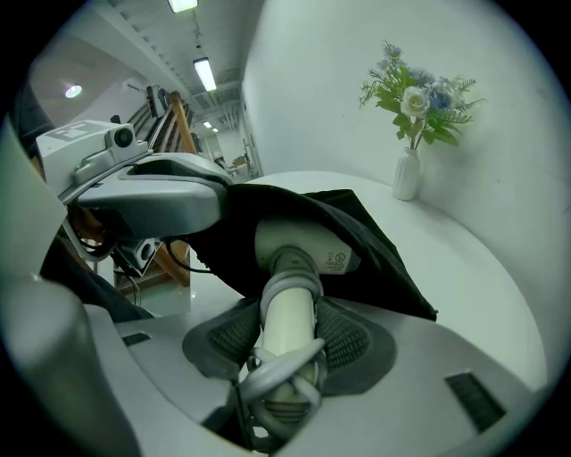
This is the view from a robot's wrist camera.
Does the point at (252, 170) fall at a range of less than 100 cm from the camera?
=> no
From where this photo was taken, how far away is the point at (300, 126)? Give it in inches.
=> That's 29.2 in.
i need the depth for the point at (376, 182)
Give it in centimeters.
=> It's roughly 38.9 cm from the lens.
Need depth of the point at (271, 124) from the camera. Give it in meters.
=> Its depth is about 1.238 m.
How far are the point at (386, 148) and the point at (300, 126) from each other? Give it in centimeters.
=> Approximately 63.5 cm.
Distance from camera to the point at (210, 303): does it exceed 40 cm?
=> no
